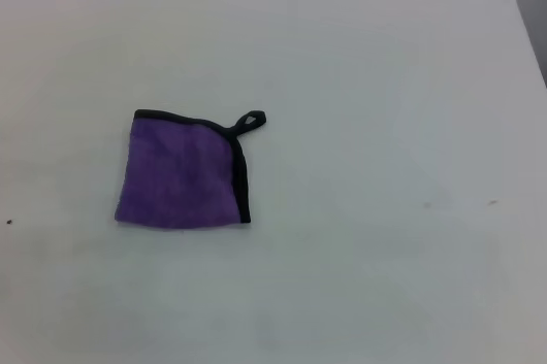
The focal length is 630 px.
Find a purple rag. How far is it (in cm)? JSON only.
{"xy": [184, 170], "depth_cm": 58.3}
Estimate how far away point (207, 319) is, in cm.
51.1
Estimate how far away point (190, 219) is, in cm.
55.8
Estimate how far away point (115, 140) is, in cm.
60.8
